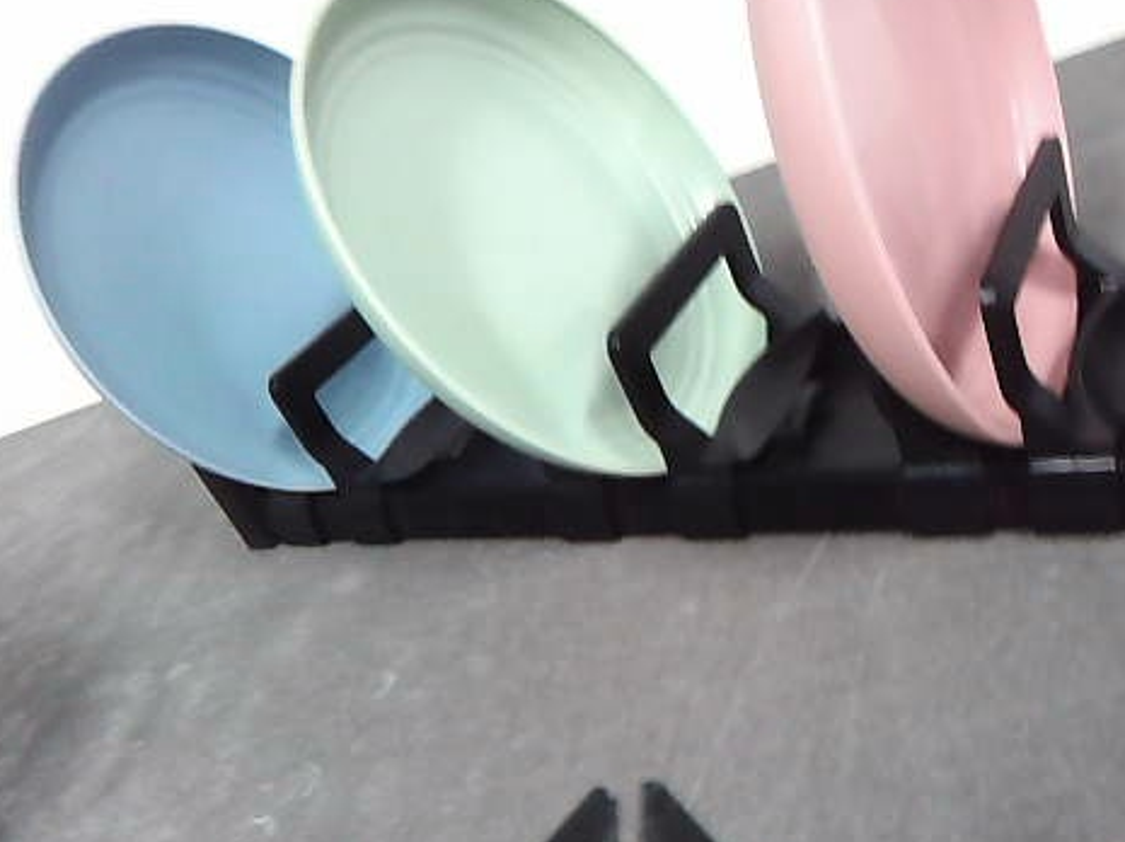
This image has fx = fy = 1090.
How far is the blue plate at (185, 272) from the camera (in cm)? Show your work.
Actual span ≈ 18.4 cm
Edges: (126, 35), (240, 480)
Span in the image = √((240 - 126)² + (480 - 35)²) = 459 px
Distance = focal length × actual span / span in the image = 1090 × 18.4 / 459 = 43.7 cm
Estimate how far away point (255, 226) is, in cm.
48.6
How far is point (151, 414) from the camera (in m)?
0.42
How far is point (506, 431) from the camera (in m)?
0.34
